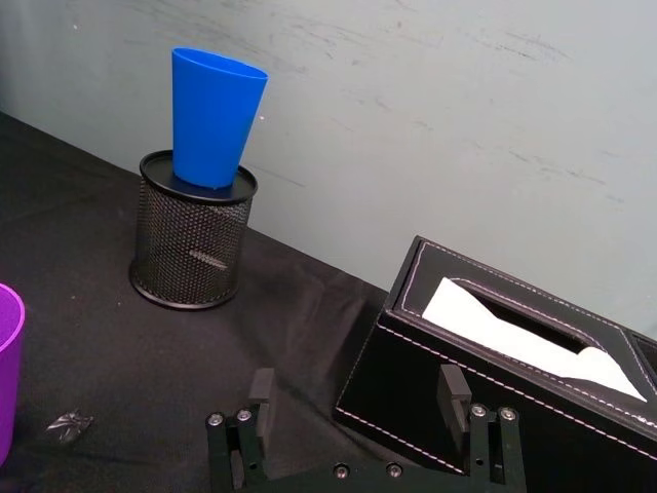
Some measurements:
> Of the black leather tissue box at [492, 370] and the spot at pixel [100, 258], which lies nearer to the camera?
black leather tissue box at [492, 370]
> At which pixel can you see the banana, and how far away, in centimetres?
Not in this picture
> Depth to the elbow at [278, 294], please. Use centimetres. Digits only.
No elbow visible
